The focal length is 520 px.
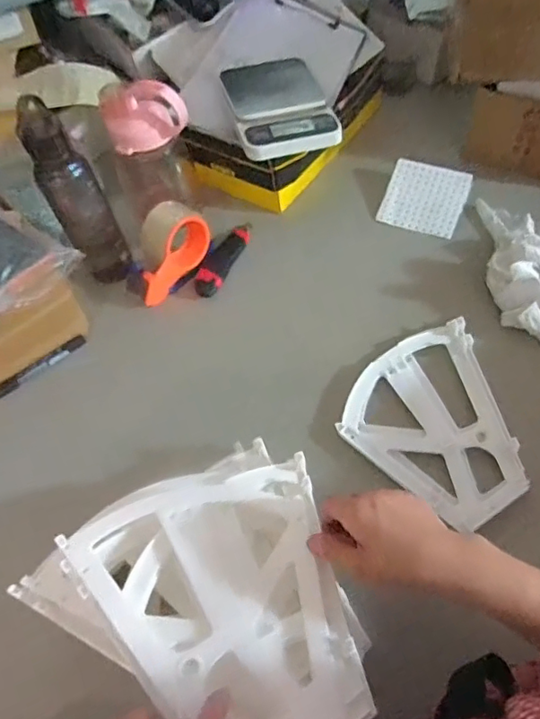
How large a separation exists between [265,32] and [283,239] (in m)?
0.358

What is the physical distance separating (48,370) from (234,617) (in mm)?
449

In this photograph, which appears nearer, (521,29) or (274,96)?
(521,29)

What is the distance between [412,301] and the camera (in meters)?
0.765

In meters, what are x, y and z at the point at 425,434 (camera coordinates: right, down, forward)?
(0.193, 0.094, 0.620)

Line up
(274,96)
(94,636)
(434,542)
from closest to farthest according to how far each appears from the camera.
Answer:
(434,542) → (94,636) → (274,96)

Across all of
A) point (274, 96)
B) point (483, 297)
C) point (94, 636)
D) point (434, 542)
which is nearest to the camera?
point (434, 542)

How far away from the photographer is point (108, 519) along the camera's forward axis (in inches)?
20.13

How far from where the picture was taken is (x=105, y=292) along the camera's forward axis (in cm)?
82.1

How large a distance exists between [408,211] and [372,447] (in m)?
0.432

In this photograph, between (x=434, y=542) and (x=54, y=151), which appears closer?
(x=434, y=542)

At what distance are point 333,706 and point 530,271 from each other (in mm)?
573

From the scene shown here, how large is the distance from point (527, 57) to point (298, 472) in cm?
70.5

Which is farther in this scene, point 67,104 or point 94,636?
point 67,104

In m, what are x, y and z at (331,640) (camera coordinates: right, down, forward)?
(0.051, 0.233, 0.409)

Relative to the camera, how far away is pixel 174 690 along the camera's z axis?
0.396 metres

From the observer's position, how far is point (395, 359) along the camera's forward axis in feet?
2.249

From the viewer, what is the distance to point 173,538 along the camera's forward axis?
1.601 feet

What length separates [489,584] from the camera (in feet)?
1.158

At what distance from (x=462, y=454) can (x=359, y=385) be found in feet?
0.516

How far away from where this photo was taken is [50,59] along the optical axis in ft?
3.209

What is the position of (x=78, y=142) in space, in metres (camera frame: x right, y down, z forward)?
(-0.298, -0.341, 0.933)

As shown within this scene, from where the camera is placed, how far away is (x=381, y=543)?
39.3cm
